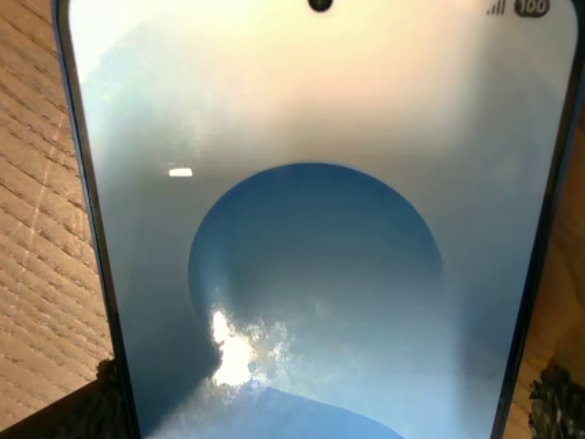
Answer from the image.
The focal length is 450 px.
Prompt: Aligning with the phone at (324,136). Lateral correction? Vertical correction?
Response: left 0 cm and up 6 cm

